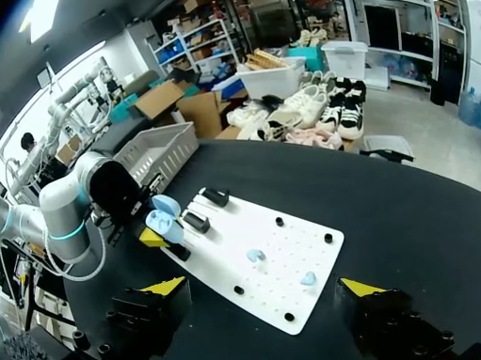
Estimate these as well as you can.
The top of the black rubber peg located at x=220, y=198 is 0.035m above the work surface.
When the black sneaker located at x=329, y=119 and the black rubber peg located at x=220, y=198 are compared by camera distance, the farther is the black sneaker.
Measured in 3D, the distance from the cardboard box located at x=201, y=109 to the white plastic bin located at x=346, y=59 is 1.191m.
